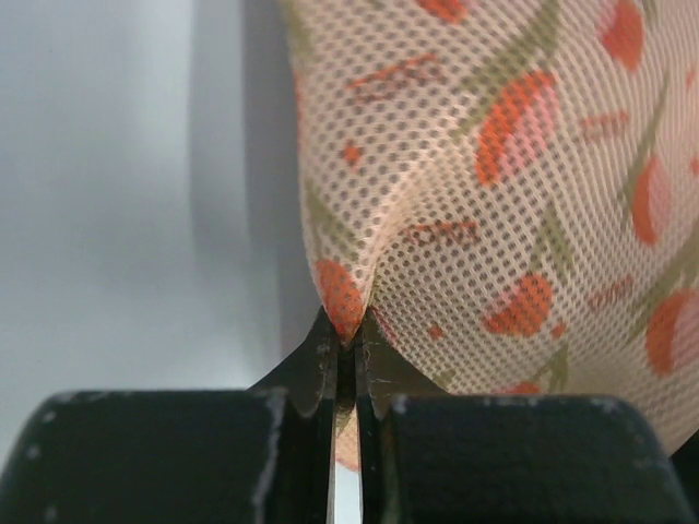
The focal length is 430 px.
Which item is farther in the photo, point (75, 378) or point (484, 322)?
point (484, 322)

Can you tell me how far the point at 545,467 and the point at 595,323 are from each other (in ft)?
0.482

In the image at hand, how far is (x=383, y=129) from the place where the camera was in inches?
4.37

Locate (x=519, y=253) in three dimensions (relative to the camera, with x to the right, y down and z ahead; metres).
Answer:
(0.055, -0.004, 0.141)

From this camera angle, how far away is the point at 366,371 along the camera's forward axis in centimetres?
8.8

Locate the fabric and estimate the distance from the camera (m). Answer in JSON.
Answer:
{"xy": [513, 186], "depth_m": 0.135}

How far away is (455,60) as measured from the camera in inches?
4.71

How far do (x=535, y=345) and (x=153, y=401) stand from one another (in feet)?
0.475

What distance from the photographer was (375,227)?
111 mm

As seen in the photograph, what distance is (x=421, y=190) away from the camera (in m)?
0.123

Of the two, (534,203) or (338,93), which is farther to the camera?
(534,203)

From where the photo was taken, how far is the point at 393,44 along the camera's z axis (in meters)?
0.114

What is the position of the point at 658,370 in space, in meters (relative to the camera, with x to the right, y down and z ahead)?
(0.114, 0.039, 0.159)

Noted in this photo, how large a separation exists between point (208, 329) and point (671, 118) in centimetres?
18.0

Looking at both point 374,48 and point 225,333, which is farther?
point 225,333

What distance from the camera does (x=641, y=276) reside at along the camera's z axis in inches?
6.21

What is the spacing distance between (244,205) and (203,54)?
0.151 ft

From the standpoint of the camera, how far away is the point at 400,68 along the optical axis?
114mm
